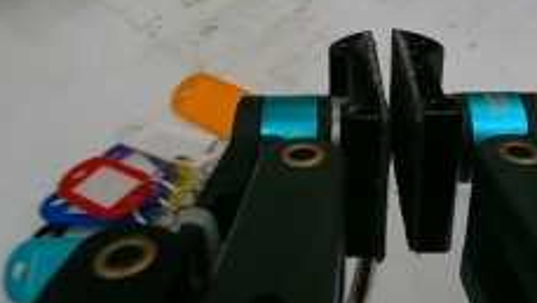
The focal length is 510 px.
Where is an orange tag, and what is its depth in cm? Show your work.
Location: (207, 97)
Endpoints: (198, 123), (220, 78)
Size in the image = sqrt((220 - 198)^2 + (123 - 78)^2) = 50 px
Real size ≈ 2.2 cm
Distance from the camera = focal length * real size / size in the image = 510 * 2.2 / 50 = 22.4 cm
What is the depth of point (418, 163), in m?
0.085
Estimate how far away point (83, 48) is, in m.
0.265
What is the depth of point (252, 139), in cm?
8.8
